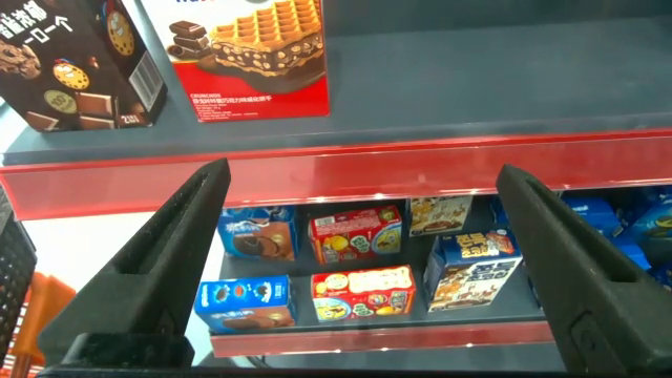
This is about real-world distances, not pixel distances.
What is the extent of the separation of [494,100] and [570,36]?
0.397ft

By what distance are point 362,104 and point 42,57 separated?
0.196 m

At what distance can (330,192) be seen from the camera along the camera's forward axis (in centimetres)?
23.4

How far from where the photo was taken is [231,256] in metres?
0.605

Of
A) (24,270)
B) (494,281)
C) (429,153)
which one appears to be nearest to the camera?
(429,153)

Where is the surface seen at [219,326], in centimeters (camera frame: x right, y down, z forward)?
(-17.1, 19.5, 50.1)

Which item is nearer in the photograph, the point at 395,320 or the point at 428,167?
the point at 428,167

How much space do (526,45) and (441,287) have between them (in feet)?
1.028

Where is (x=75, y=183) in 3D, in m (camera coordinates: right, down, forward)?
(-0.173, -0.007, 0.224)

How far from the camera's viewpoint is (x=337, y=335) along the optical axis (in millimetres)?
521

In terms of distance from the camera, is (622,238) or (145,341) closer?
(145,341)

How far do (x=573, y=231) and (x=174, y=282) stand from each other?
10.7 centimetres

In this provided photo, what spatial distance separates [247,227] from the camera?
21.86 inches

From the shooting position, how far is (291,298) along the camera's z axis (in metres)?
0.494

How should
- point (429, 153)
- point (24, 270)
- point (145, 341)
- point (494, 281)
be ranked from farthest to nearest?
point (494, 281)
point (24, 270)
point (429, 153)
point (145, 341)

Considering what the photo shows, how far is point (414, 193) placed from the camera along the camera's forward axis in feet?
0.775

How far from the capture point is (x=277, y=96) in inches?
8.80

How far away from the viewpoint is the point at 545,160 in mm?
225

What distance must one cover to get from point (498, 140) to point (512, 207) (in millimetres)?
123

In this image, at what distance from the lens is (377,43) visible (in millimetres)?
292

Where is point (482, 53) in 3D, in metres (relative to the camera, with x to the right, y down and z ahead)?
(0.120, -0.115, 0.279)

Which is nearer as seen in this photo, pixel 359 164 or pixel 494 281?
pixel 359 164

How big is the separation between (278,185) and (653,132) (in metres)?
0.246
